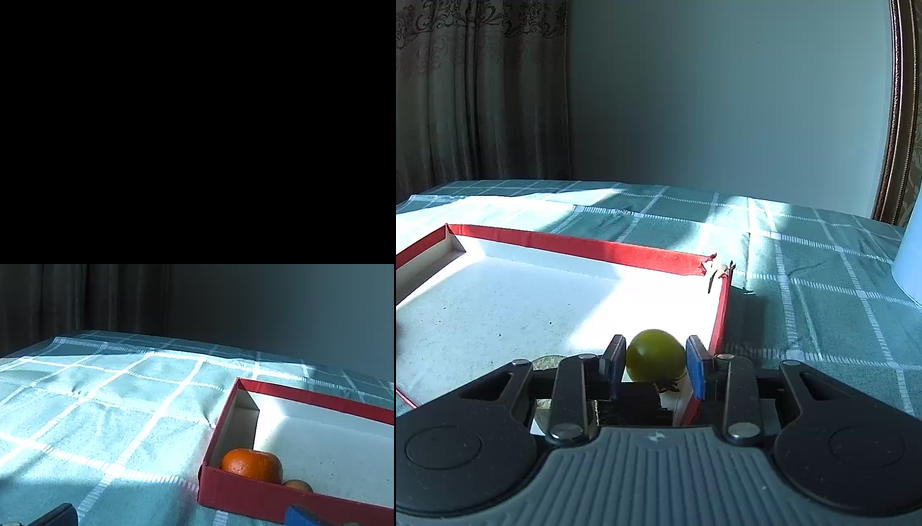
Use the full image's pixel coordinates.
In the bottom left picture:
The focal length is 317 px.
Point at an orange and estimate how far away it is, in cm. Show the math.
Location: (252, 464)
Endpoints: (222, 458), (280, 471)
Apparent size = √((280 − 222)² + (471 − 458)²) = 59 px
Real size ≈ 4.2 cm
Depth = focal length × real size ÷ apparent size = 317 × 4.2 ÷ 59 = 22.6 cm
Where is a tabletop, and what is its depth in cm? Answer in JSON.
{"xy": [30, 415], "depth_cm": 30.5}
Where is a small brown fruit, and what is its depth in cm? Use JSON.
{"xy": [298, 486], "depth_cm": 20.1}
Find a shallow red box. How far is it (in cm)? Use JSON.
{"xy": [275, 500], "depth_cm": 19.4}
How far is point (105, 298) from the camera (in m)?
0.955
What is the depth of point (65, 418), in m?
0.306
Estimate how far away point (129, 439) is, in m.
0.286
